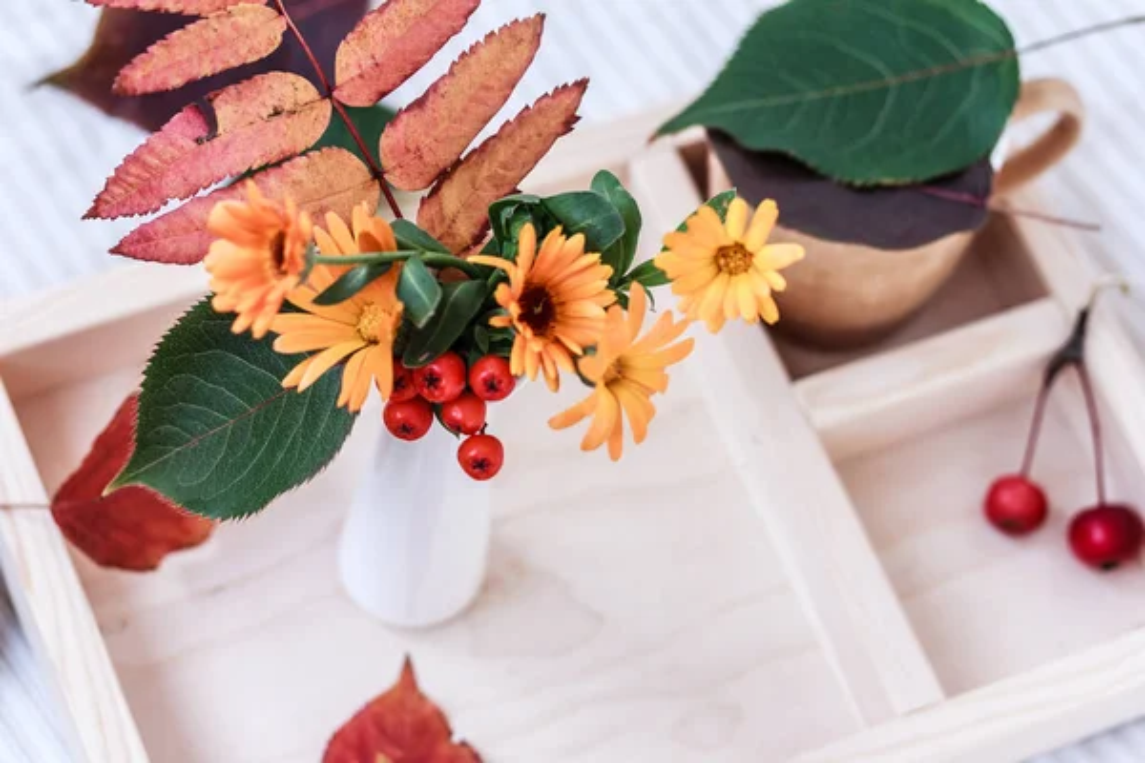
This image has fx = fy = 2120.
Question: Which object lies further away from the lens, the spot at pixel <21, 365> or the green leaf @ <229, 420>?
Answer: spot at pixel <21, 365>

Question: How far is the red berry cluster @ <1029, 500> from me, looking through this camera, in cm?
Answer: 81.4

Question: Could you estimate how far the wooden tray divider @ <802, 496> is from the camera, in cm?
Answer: 77.3

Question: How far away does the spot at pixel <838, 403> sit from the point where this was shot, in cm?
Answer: 79.0

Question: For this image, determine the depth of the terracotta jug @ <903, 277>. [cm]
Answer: 79.5

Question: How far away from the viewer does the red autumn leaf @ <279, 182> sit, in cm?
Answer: 60.0

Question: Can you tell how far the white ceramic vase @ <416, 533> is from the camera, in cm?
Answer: 70.0

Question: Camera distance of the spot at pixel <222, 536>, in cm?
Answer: 77.5

